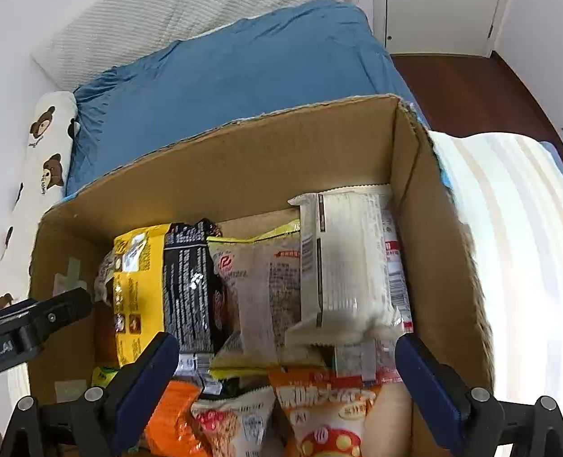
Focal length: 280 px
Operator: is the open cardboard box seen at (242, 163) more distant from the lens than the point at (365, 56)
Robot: no
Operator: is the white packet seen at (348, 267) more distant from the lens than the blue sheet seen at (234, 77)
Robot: no
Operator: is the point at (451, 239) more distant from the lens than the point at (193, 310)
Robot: no
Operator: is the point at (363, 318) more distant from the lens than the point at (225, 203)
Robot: no
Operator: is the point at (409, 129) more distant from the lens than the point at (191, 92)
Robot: no
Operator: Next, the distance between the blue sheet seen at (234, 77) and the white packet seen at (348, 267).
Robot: 86.0 cm
